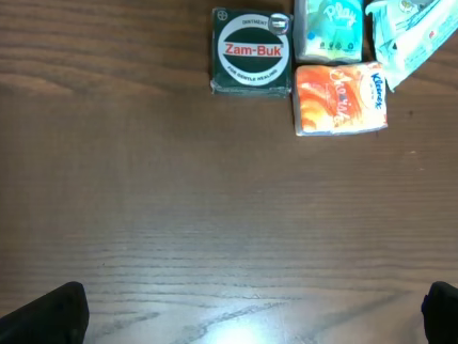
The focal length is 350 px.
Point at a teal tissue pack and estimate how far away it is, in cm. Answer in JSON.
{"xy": [328, 10], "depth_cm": 26.8}
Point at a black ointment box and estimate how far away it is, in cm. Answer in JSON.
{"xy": [252, 52], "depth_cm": 27.0}
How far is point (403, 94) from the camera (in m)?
0.312
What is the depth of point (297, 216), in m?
0.303
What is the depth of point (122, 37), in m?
0.280
